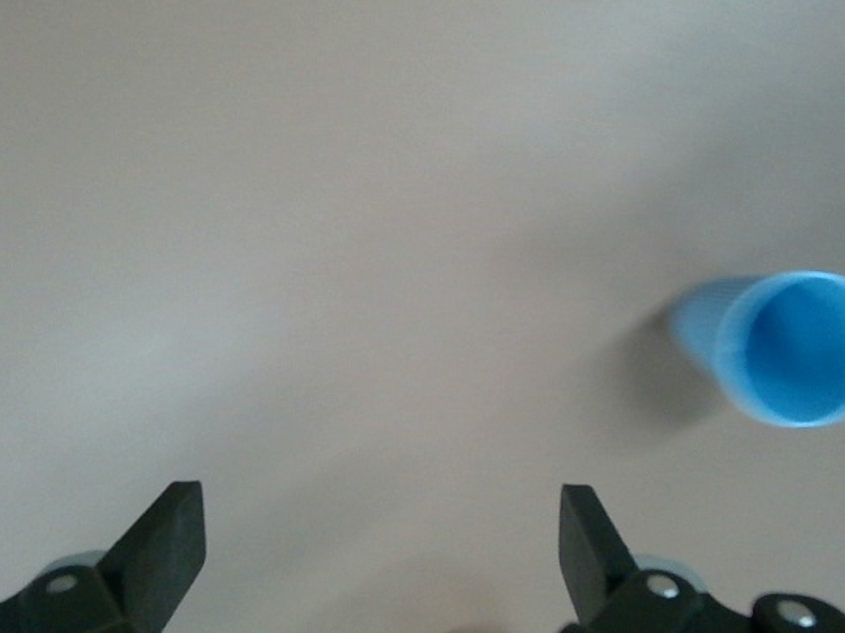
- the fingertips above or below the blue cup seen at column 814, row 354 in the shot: below
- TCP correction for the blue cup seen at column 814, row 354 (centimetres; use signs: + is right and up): (+23.9, +1.0)
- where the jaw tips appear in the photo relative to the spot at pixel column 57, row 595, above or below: above
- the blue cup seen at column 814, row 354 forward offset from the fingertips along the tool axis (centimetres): 18.5
